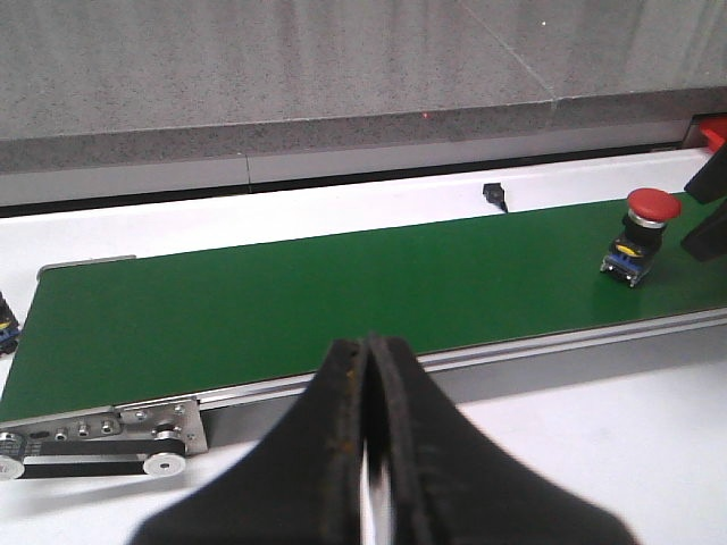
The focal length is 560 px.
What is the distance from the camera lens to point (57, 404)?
0.372 metres

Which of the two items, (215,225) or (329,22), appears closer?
(215,225)

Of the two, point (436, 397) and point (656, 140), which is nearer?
point (436, 397)

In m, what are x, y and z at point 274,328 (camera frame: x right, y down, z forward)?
(-0.069, 0.062, 0.425)

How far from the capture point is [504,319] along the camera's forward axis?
1.422 ft

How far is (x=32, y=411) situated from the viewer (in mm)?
368

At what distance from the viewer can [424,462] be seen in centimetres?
7.1

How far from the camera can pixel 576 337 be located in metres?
0.428

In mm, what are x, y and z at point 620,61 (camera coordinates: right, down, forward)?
(341, -247, 748)

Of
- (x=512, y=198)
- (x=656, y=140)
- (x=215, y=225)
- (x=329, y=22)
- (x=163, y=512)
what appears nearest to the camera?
(x=163, y=512)

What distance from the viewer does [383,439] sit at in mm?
94

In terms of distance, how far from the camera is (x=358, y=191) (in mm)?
682

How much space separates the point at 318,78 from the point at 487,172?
0.245m

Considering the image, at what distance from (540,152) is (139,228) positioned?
50.1 cm

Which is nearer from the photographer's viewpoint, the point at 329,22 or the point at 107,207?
the point at 107,207

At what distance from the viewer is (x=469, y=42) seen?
0.799 m

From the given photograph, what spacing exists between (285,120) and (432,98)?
17.7 centimetres

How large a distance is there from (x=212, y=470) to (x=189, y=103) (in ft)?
1.343

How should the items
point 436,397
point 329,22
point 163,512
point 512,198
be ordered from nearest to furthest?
point 163,512 → point 436,397 → point 512,198 → point 329,22

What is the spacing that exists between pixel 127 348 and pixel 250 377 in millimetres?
97

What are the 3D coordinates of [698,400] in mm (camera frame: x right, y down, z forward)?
(273, 125, 460)

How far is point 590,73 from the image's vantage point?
28.36 inches

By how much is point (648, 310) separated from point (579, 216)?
12.2 cm
